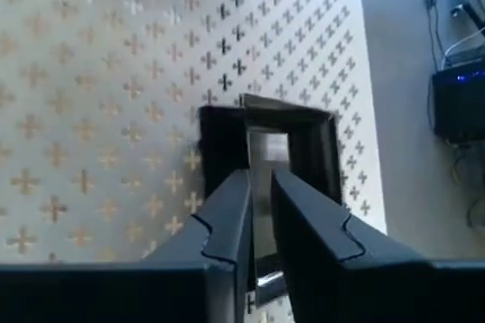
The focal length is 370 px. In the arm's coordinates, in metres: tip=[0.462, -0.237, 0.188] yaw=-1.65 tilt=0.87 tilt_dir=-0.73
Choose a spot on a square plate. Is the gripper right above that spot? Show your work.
Square plate: at (269, 142)
Going straight down, the gripper lands at: (206, 192)
Error right in the image ≈ 0.019 m
Error up in the image ≈ 0.019 m
Image right, in the arm's axes = (cos(yaw), sin(yaw)) = (cos(-1.65), sin(-1.65)) = (-0.079, -0.997)
Image up, in the arm's axes = (-sin(yaw), cos(yaw)) = (0.997, -0.079)
Move = error right * image right + error up * image up = 0.019 * (-0.079, -0.997) + 0.019 * (0.997, -0.079) = (0.017, -0.020) m
Goal = tip + move = (0.462, -0.237) + (0.017, -0.020) = (0.479, -0.257) m
Distance to move = sqrt(0.017^2 + (-0.020)^2) = 0.026 m
Lined up (within 0.02 m)? 0.026 >= 0.02, so no
